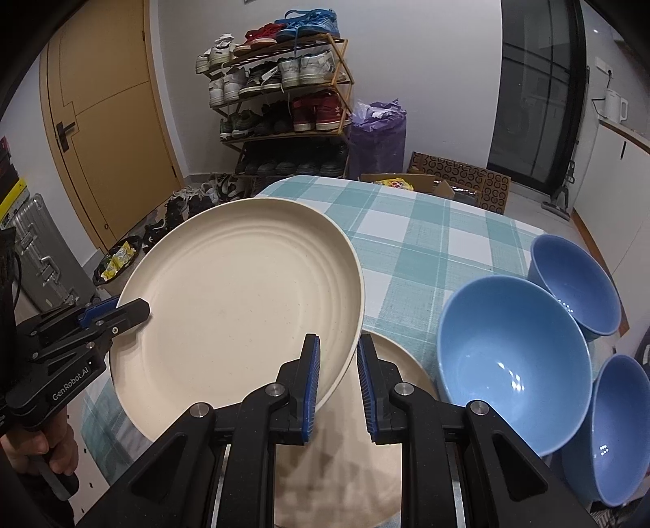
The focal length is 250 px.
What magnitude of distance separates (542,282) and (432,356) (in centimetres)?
14.9

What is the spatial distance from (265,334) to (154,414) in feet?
0.304

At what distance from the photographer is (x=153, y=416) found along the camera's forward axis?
104 millimetres

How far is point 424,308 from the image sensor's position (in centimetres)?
29.1

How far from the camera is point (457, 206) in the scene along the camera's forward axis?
0.452 m

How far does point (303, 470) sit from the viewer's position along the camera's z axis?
16.9 cm

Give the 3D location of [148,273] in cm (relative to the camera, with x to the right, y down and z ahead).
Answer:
(-16.2, -0.7, 17.0)

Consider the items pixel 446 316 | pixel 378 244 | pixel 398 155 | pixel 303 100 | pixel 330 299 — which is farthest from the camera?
pixel 398 155

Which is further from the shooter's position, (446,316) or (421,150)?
(421,150)

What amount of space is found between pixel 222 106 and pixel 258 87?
275 mm

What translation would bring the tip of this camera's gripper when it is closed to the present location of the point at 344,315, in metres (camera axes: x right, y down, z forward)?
(0.003, -0.017, 0.010)

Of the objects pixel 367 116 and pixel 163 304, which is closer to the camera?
pixel 163 304

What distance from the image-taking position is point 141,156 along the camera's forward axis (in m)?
1.245

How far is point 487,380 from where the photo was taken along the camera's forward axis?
0.211m

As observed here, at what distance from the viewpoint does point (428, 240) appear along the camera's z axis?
37.9cm

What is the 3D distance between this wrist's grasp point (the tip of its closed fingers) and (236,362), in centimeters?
6.6

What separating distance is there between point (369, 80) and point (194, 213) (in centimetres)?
116.5

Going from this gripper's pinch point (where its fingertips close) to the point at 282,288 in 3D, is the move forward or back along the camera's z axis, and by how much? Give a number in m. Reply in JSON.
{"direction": "forward", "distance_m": 0.035}

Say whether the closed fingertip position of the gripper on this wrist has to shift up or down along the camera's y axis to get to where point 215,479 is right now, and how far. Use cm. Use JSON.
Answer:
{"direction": "down", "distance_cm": 2.3}

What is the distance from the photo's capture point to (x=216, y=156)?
4.979 ft

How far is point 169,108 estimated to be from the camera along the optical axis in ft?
4.127

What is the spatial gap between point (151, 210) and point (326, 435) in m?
2.094

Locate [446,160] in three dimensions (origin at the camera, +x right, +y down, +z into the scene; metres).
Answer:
(0.501, -0.552, 0.960)

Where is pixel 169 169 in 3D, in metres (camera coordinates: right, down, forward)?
(-1.355, -0.905, 1.533)

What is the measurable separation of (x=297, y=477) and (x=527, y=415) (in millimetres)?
224

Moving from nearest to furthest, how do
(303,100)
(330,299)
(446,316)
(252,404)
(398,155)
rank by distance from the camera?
1. (252,404)
2. (330,299)
3. (446,316)
4. (303,100)
5. (398,155)

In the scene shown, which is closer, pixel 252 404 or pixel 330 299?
pixel 252 404
